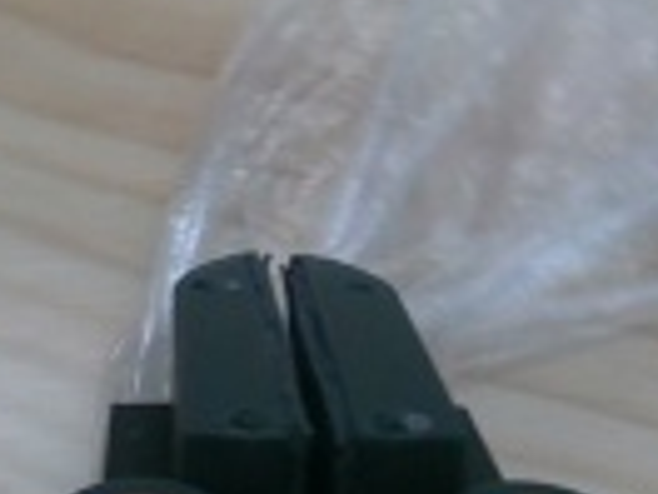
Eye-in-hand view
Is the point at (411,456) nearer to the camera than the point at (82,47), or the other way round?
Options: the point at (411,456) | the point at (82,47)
the point at (411,456)

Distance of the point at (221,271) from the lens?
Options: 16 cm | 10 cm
10 cm

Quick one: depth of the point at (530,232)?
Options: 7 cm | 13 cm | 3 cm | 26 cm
13 cm

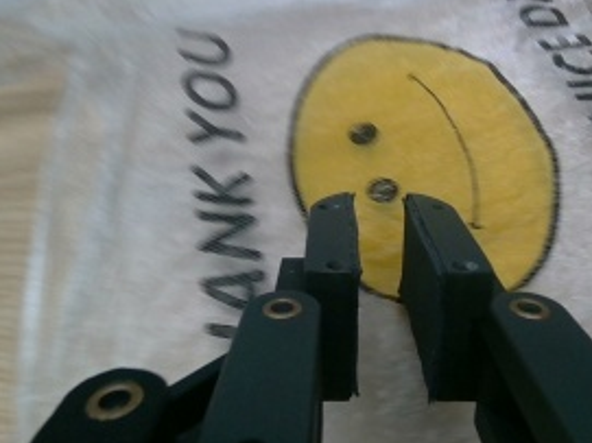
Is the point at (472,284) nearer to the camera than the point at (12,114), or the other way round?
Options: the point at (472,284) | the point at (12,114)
the point at (472,284)

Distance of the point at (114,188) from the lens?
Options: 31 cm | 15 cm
15 cm

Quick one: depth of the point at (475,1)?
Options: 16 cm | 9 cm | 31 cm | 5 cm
16 cm

